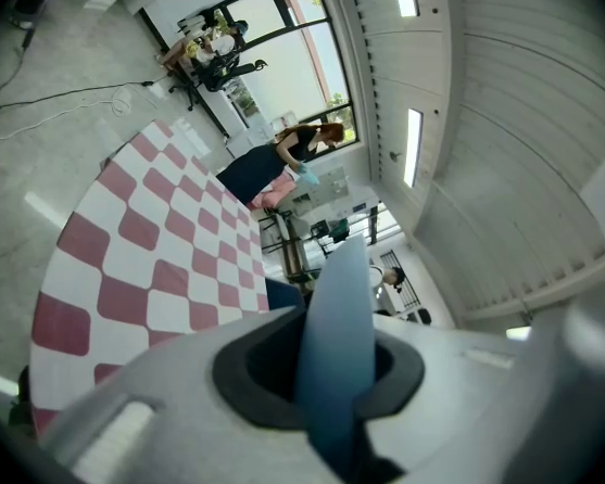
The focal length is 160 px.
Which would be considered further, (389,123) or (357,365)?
(389,123)

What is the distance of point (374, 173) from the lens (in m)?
4.091

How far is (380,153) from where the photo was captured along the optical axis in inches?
139.00

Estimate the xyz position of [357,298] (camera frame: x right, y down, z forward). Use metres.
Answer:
(0.030, 0.032, 0.086)

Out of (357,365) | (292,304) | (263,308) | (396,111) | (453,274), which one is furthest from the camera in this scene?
(453,274)

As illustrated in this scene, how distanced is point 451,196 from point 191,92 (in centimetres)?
392.7

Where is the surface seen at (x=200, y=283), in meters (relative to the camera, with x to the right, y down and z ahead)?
(-0.254, 0.108, 0.371)

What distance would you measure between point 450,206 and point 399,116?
177.8 centimetres

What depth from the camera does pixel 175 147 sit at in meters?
0.395

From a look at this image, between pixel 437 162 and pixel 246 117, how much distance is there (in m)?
3.453

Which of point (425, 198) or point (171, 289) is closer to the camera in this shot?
point (171, 289)

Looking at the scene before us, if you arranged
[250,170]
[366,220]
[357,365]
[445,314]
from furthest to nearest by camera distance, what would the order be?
1. [366,220]
2. [445,314]
3. [250,170]
4. [357,365]

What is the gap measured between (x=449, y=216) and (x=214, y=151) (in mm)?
3940

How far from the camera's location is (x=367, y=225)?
4982 millimetres

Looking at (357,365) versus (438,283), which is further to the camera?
(438,283)

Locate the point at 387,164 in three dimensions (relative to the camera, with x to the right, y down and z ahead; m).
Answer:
(2.103, -1.904, 3.502)

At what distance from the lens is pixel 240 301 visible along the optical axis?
490 millimetres

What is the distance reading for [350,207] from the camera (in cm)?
473.7

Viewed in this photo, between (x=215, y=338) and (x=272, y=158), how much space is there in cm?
147.8

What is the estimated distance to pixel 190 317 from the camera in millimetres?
309

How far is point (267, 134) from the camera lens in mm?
2489

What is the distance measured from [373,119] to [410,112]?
1774 mm

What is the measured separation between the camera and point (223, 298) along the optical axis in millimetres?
425
